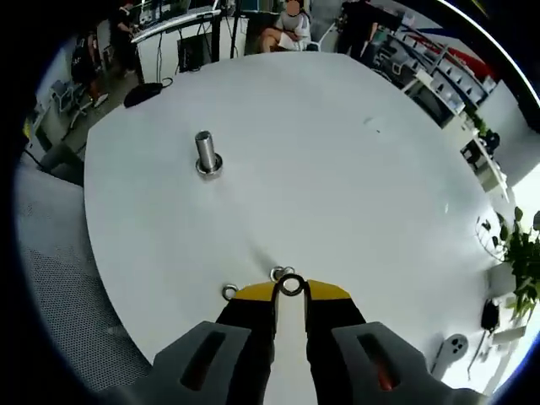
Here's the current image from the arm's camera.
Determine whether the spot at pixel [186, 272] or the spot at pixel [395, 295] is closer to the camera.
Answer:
The spot at pixel [186, 272] is in front.
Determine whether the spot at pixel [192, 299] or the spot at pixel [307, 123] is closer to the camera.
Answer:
The spot at pixel [192, 299] is in front.
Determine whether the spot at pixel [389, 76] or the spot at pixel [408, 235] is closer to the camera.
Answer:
The spot at pixel [408, 235] is in front.
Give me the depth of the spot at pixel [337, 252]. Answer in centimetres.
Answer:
It's about 20.8 centimetres away.
